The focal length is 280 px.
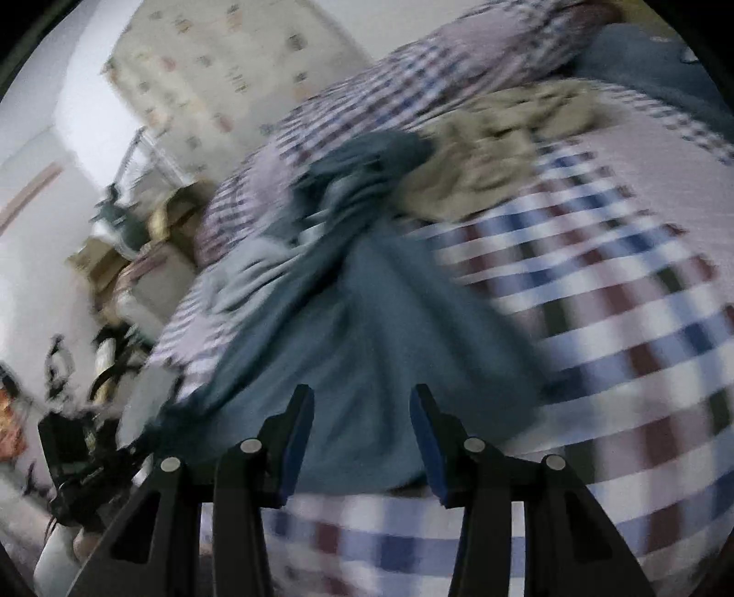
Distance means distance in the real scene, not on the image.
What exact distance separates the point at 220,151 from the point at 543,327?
5.516 feet

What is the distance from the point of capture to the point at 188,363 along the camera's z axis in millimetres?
468

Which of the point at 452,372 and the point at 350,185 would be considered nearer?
the point at 452,372

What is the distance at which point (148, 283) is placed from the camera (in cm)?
114.1

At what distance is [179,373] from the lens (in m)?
0.441

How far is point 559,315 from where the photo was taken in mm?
159

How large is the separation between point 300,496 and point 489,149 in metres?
0.428

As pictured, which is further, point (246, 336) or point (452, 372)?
point (246, 336)

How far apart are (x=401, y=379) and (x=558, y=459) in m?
0.117

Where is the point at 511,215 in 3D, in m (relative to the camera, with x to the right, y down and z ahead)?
(0.155, -0.107, 0.251)

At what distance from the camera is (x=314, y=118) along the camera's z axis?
2.374 ft

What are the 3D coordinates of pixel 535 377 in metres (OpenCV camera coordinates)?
(0.095, 0.032, 0.132)

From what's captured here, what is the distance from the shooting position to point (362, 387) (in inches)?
7.45

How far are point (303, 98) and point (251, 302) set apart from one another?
1.139m

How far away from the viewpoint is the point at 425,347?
0.178 m

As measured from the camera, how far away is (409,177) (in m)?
0.339

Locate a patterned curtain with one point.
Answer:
[219, 68]

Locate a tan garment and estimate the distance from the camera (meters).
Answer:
[500, 151], 0.300 meters

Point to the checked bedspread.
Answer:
[619,322]

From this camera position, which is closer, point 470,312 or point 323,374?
point 470,312
